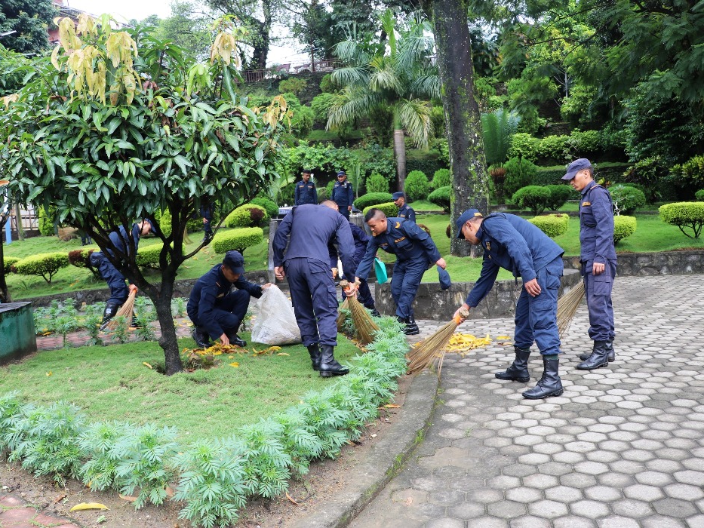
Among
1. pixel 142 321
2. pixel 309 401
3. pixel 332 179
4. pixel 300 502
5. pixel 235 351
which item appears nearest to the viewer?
pixel 300 502

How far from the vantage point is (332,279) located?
5.45m

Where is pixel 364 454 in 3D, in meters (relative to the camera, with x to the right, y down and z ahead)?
(0.08, 1.15, 3.72)

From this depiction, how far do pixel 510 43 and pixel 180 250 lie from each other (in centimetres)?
873

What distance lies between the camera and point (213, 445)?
315 centimetres

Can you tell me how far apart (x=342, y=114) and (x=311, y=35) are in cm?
1375

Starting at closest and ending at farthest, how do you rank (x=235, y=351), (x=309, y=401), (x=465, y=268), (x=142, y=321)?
1. (x=309, y=401)
2. (x=235, y=351)
3. (x=142, y=321)
4. (x=465, y=268)

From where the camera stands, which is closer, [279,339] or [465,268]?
[279,339]

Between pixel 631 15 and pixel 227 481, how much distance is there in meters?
10.8

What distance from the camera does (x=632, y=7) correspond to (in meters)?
11.0

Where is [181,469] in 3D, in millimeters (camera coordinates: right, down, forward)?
(-835, 1007, 3029)

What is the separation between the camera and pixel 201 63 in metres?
4.68

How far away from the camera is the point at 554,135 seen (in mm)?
23277

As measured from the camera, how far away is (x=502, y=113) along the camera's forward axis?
1711cm

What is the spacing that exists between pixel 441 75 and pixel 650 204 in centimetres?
974

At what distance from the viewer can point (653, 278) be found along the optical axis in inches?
444

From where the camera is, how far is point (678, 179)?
54.7 ft

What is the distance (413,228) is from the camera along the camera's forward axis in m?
6.96

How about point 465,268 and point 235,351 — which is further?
point 465,268

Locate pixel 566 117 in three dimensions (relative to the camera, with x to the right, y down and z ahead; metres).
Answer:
(8.27, -5.66, 23.77)

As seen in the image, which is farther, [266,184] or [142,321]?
[142,321]

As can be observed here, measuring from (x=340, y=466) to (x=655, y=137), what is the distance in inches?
679

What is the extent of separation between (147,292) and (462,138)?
21.1 ft
